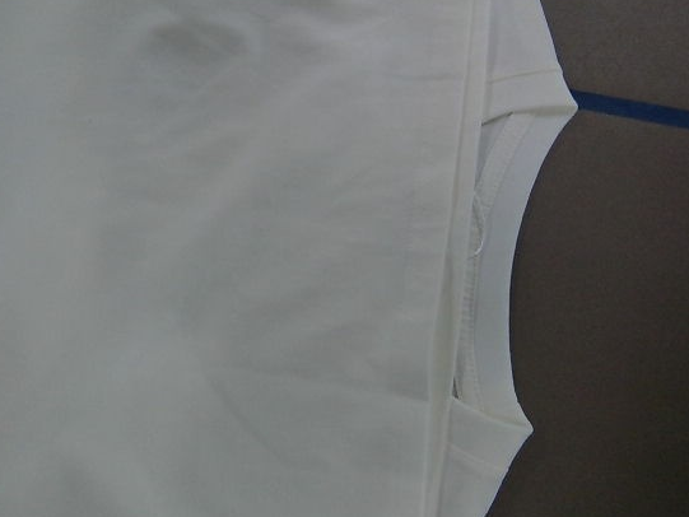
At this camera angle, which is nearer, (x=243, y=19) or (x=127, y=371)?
(x=127, y=371)

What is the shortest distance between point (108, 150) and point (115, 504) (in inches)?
7.19

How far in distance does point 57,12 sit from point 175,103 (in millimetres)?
91

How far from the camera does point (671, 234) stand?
0.985ft

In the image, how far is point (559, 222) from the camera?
0.30 m

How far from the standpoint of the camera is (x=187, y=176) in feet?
1.03

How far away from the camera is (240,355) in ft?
0.98

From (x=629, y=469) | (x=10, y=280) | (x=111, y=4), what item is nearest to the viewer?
(x=629, y=469)

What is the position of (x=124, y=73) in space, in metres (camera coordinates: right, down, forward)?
(-0.123, -0.103, 0.324)

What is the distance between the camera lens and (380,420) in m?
0.29

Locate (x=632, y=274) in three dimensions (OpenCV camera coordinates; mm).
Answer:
(144, 8, 299)

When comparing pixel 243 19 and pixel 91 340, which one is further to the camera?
pixel 243 19

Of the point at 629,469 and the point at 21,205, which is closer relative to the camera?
the point at 629,469

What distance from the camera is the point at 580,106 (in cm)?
31.2

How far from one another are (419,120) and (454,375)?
13.3 cm

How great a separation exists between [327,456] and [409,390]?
51 mm

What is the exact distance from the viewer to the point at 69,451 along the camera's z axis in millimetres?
294

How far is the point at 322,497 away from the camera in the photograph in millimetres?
288

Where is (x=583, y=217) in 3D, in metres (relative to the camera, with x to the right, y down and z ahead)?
(0.122, -0.021, 0.304)

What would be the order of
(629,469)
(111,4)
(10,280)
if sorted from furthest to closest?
(111,4) > (10,280) > (629,469)

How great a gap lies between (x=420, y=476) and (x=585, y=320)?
0.11m

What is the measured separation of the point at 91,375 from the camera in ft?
0.98

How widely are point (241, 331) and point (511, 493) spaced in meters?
0.15
